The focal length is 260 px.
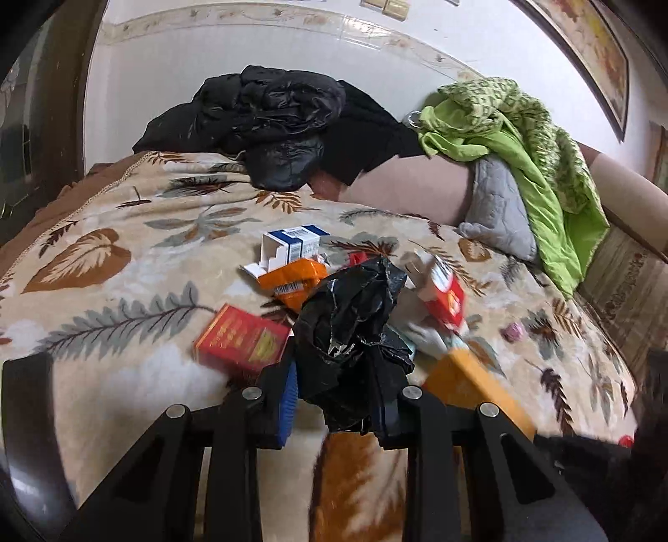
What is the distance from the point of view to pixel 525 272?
0.548 m

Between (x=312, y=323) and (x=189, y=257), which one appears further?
(x=189, y=257)

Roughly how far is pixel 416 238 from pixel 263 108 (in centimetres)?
45.0

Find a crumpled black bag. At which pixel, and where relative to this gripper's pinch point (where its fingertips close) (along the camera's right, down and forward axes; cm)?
(355,334), offset (1.0, -1.2, -2.8)

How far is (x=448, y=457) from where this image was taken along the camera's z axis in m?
0.048

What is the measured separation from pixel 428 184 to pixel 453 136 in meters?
0.211

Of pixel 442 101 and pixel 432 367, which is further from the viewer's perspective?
pixel 442 101

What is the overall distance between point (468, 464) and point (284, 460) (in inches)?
5.00

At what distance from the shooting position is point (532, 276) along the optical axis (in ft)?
1.808

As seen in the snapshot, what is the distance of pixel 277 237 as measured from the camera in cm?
28.5

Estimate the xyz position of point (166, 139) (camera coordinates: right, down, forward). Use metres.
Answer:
(-0.401, -0.336, 0.458)

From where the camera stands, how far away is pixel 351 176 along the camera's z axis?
59.5cm

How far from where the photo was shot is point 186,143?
0.464m

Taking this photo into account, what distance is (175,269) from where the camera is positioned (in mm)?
238

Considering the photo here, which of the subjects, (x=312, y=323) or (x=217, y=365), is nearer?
(x=312, y=323)

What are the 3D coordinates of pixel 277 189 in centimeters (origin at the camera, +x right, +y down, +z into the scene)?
(-11.2, -18.1, 49.4)

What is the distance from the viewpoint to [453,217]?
2.289 ft

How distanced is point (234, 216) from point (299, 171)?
207 mm
